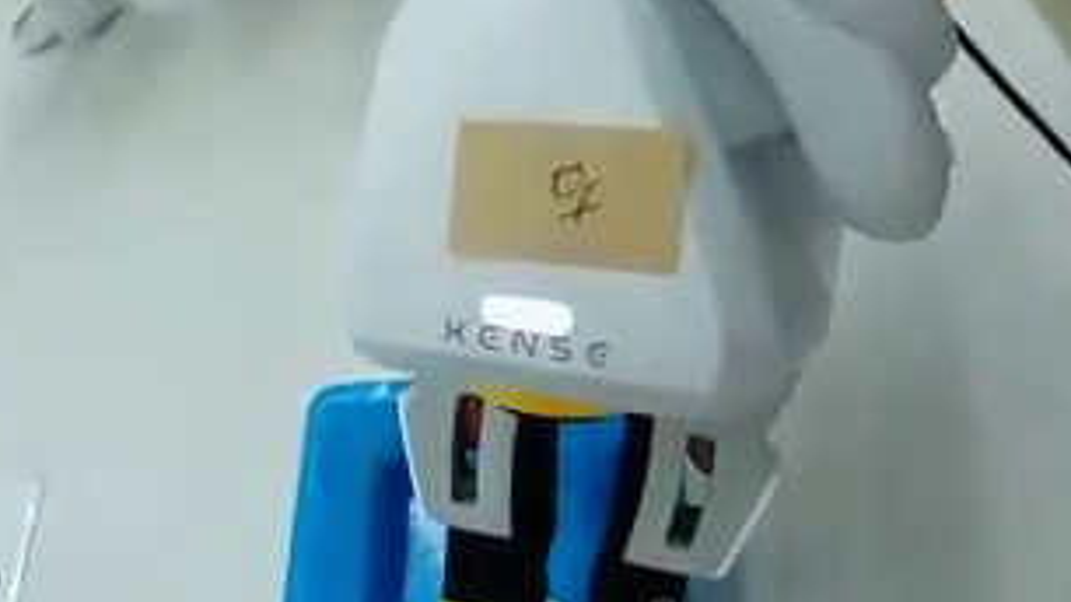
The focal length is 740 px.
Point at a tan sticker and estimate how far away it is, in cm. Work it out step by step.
Position in the image: (540, 194)
Endpoints: (456, 184), (682, 204)
Size in the image = sqrt((682 - 456)^2 + (204 - 184)^2) = 227 px
Actual size ≈ 2.5 cm
Depth = focal length * actual size / size in the image = 740 * 2.5 / 227 = 8.1 cm
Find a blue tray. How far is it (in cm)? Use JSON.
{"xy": [362, 600], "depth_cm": 24.3}
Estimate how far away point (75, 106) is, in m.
0.464
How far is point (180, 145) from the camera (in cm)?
41.1
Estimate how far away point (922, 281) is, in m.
0.292
